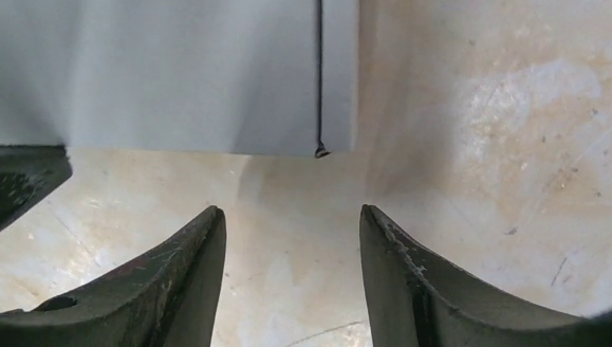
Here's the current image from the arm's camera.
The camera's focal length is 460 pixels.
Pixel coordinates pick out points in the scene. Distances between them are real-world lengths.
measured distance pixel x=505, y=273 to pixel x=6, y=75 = 16.9 cm
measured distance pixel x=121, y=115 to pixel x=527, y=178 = 12.4 cm
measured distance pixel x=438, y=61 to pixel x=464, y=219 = 5.3 cm
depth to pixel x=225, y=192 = 16.5 cm
